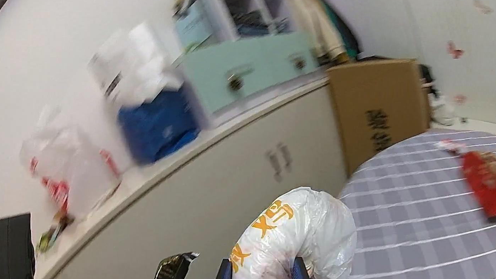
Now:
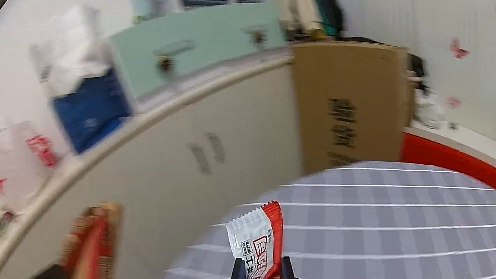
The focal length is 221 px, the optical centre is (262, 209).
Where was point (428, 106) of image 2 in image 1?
[440, 106]
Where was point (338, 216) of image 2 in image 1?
[428, 156]
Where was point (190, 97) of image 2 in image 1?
[263, 111]
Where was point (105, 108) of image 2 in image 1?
[180, 120]
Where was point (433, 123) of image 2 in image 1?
[447, 121]
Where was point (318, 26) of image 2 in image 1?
[342, 50]
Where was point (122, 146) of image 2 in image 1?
[212, 149]
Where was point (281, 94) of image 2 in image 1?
[325, 111]
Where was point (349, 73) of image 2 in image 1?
[379, 87]
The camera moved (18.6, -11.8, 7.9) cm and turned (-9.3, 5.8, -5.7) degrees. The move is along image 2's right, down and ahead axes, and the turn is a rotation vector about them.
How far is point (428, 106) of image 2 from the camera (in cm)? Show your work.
In image 1: (440, 106)
Lens distortion: too large to triangulate
Estimated depth ≈ 83.8 cm
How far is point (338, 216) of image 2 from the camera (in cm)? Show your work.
In image 1: (428, 156)
Lens distortion: too large to triangulate
Estimated depth ≈ 22.2 cm
